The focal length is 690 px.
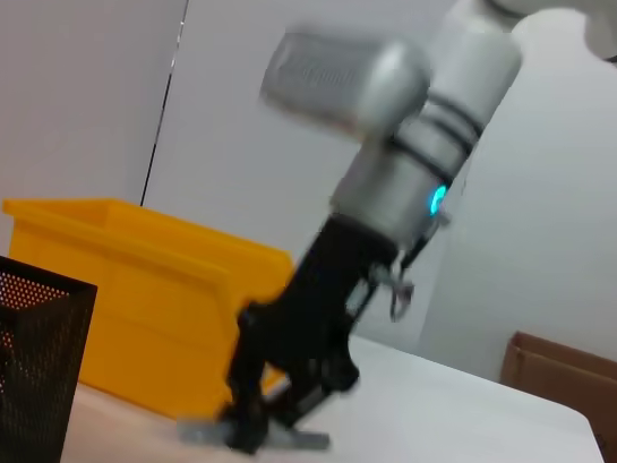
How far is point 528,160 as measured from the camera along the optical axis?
2590 millimetres

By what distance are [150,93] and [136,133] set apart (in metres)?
0.053

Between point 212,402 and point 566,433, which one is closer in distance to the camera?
point 212,402

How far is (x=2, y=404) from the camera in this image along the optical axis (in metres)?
0.331

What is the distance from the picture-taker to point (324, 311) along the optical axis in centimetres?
37.3

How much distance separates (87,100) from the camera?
0.750 m

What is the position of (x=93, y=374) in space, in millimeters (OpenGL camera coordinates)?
(-160, -106, -518)

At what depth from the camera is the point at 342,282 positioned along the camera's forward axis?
14.64 inches

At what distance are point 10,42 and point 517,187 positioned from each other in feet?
7.405

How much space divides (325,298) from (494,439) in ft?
1.090

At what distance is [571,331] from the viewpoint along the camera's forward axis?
8.672 feet

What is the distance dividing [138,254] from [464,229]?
2310 millimetres

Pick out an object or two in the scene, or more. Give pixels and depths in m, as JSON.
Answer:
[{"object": "yellow trash bin", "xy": [130, 301], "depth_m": 0.496}]

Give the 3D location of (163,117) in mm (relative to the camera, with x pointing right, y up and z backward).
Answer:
(-191, 151, -917)

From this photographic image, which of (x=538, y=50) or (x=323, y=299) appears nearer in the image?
(x=323, y=299)

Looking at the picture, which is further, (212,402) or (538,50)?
(538,50)

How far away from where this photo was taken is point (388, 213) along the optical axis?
1.209ft

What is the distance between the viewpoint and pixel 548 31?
2523mm
